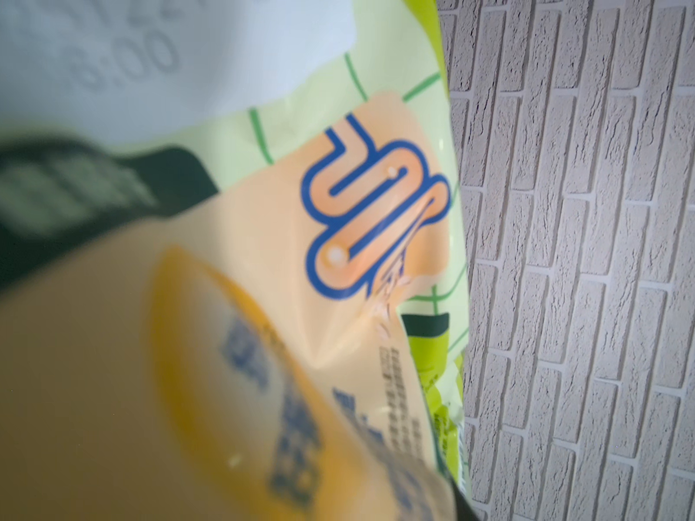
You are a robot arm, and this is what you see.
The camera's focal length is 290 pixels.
Query: what depth is the point at (505, 32) at
Give it in cm. Answer in JSON.
Result: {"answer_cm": 52.5}
Query: Compute the depth of the point at (577, 261) in camera coordinates. Give it in cm. Answer in JSON.
Result: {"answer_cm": 51.6}
Query: Would you say the point at (588, 31) sits under 20cm away from the camera? Answer in JSON.
Result: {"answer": false}
Query: What's the camera depth reading for the point at (567, 114), in cm? Answer in JSON.
Result: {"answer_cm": 50.1}
Query: If I drew a straight line from the point at (577, 261) to the point at (472, 192), how long would it be, in cm? Answer in JSON.
Result: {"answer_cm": 22.2}
Query: Is the point at (605, 175) in excess of 20cm from the lens? Answer in JSON.
Result: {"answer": true}
Query: Under 40cm from the camera, the point at (472, 192)? Answer in JSON.
Result: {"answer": false}
Query: How far into the scene is the point at (661, 277), counting from the camera, in cm? Answer in JSON.
Result: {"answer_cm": 47.1}
